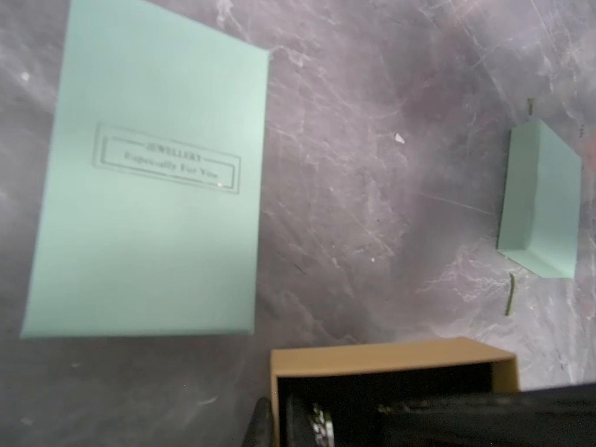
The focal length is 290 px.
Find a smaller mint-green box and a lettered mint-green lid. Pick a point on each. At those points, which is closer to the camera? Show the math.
Smaller mint-green box: pixel (537, 200), depth ≈ 16.7 cm
Lettered mint-green lid: pixel (148, 178), depth ≈ 7.1 cm
Comparison: 7.1 < 16.7
Answer: lettered mint-green lid
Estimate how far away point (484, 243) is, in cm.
17.0
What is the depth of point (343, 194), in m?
0.130
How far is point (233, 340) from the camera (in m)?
0.105
